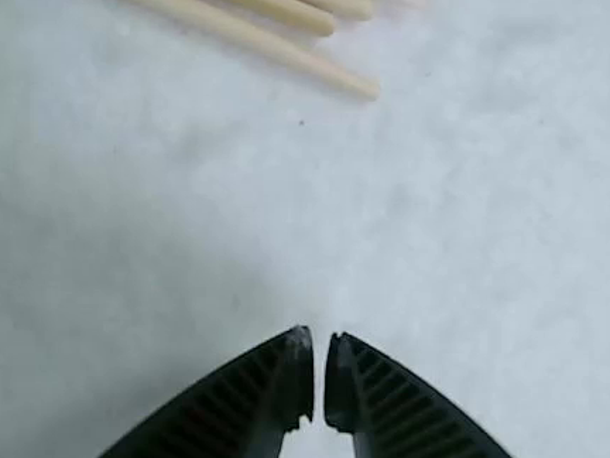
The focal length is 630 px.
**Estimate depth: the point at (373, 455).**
3.7 in

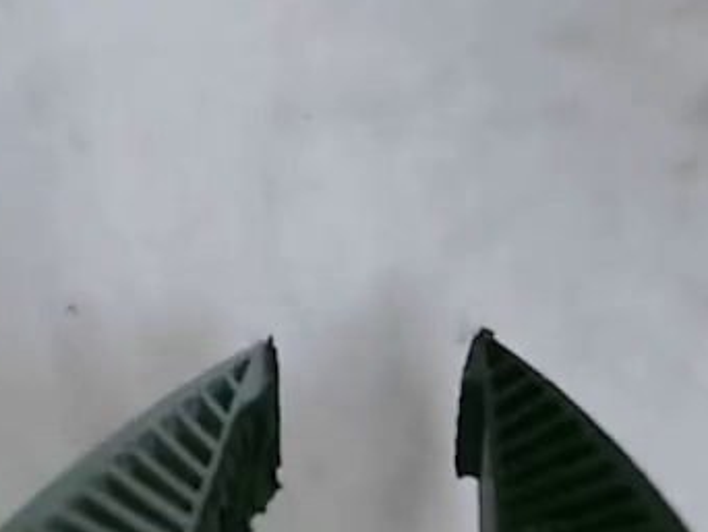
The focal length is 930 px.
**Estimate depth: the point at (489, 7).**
5.4 in

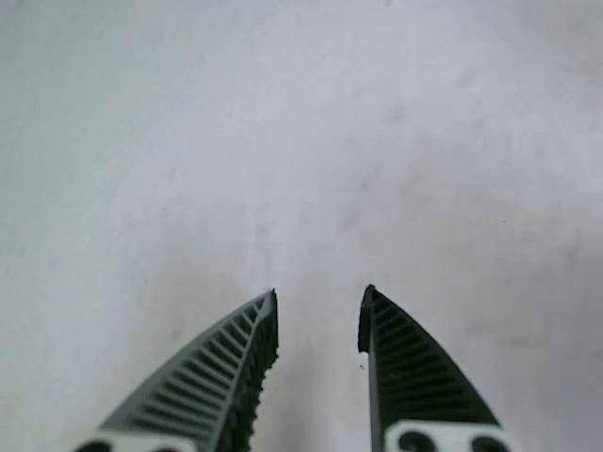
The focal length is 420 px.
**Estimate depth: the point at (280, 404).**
6.4 in

